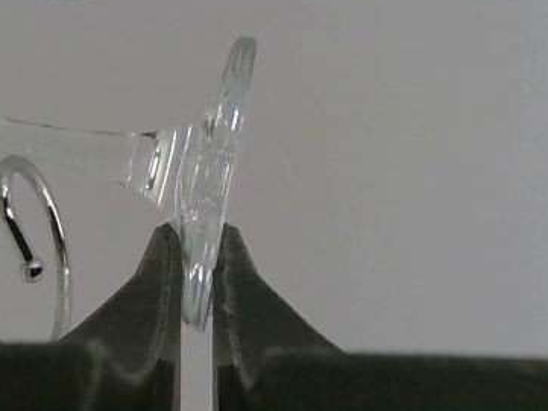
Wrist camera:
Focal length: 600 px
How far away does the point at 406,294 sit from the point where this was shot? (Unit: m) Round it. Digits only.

0.37

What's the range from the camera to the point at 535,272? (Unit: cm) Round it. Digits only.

37

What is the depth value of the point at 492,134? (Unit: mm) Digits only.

345

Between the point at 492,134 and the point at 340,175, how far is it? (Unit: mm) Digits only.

86

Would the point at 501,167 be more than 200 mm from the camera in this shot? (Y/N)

Y.

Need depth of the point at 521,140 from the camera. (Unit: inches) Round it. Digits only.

14

